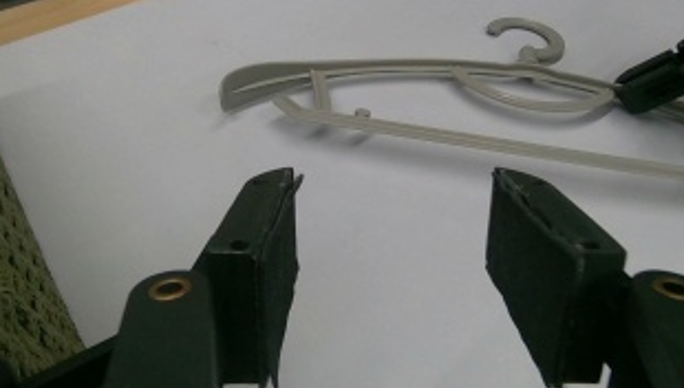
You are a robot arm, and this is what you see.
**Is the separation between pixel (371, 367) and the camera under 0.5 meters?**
Yep

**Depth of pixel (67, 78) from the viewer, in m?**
0.346 meters

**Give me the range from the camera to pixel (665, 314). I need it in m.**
0.062 meters

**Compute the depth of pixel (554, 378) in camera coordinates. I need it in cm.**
7.6 centimeters

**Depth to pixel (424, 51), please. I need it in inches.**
15.0 inches

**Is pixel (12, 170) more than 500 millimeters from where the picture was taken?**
Nope

